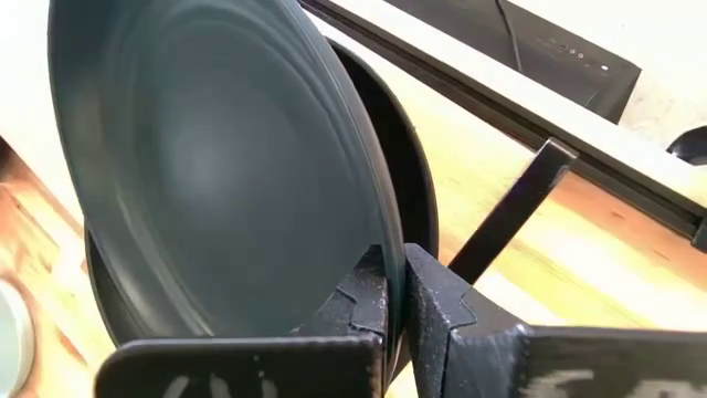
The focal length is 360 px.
Depth difference? point (557,107) vs. point (418,108). In cm, please.
Approximately 9.1 centimetres.

Tell me the distance between the camera and the black plate at pixel (414,199). In cm, please.
The black plate at pixel (414,199) sits about 14.0 centimetres away.

Point (356,140) or point (190,176): which one is nearer the camera?
point (356,140)

40 centimetres — is point (116,233) closer than that to the camera?
yep

For point (55,238) and point (284,272), whose distance to the camera is larger?
The farther one is point (55,238).

